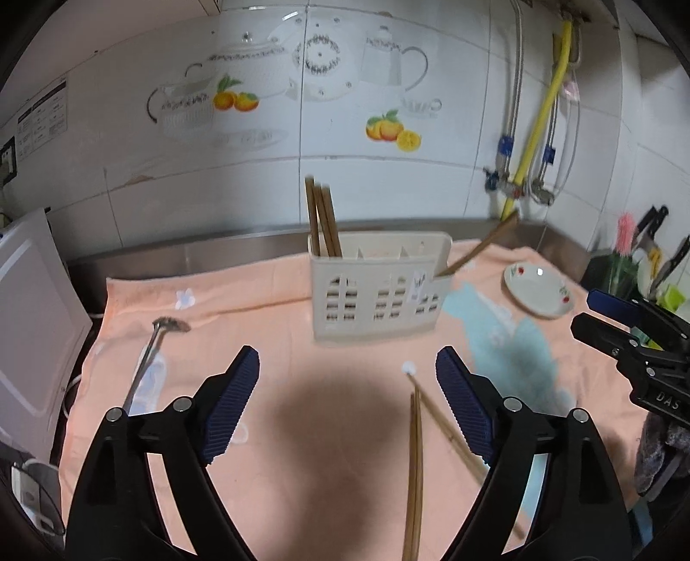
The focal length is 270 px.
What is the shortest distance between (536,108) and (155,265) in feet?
2.659

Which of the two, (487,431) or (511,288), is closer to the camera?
(487,431)

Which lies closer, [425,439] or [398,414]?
[425,439]

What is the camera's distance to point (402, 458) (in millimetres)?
235

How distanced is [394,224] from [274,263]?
0.212 metres

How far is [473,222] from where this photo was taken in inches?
19.53

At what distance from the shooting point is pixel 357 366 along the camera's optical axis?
339 mm

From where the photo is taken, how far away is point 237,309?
40.0 cm

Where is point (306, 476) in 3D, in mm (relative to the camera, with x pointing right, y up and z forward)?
(-41, -201, 213)

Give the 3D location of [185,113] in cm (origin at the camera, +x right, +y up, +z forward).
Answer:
(-22.6, 23.0, 26.6)

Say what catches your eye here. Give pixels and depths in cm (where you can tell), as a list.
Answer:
- metal spoon (143, 361): 27.1 cm
- cream plastic utensil caddy (375, 294): 32.1 cm
- white appliance (30, 328)
- small white saucer (539, 291): 48.3 cm

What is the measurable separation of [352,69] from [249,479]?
0.526m

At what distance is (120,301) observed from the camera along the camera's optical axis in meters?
0.344

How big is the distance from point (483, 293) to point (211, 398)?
1.718 feet

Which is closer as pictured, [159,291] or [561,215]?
[159,291]

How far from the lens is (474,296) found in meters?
0.481

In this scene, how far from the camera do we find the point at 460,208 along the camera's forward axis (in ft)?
1.612

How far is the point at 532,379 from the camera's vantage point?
0.312m
